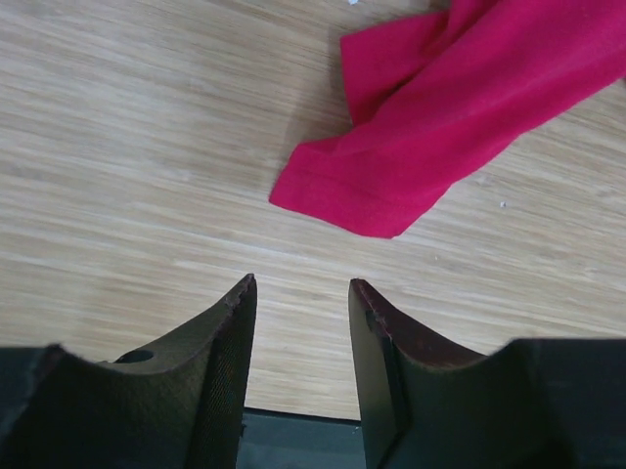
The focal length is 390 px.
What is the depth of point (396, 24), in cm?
14.0
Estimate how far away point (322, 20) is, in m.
0.145
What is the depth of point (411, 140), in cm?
15.7
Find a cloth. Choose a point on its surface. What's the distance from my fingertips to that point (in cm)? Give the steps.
Where the fingertips would meet: at (305, 283), depth ≈ 14.9 cm
Cloth: at (446, 85), depth ≈ 13.9 cm
Ahead = object depth - fingertip depth = 13.9 - 14.9 = -1.0 cm
Right of the fingertips ≈ 5.2 cm
Down from the fingertips ≈ -7.3 cm
Distance = √(ahead² + right² + down²) = √((-1.0)² + 5.2² + (-7.3)²) = 9.0 cm
